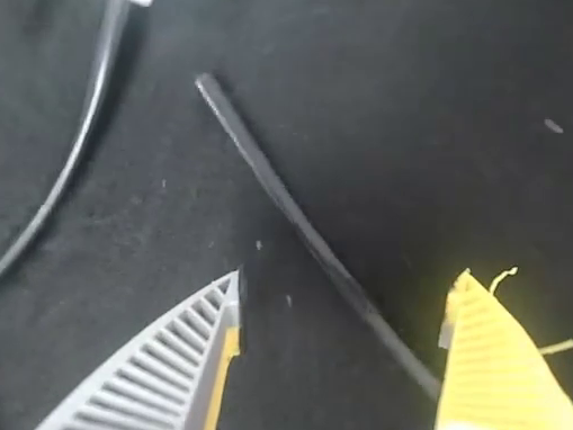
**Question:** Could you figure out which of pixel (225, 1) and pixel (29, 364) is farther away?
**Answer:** pixel (29, 364)

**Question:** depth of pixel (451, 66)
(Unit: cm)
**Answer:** 11.9

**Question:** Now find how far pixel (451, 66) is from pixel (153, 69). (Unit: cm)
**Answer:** 6.8

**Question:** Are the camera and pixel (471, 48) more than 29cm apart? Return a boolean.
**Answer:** False

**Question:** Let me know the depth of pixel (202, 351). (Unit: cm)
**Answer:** 9.9

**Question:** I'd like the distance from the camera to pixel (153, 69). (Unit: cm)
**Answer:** 11.4

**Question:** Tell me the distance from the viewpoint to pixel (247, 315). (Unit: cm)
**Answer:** 13.3

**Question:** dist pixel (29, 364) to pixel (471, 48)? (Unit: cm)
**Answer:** 13.3

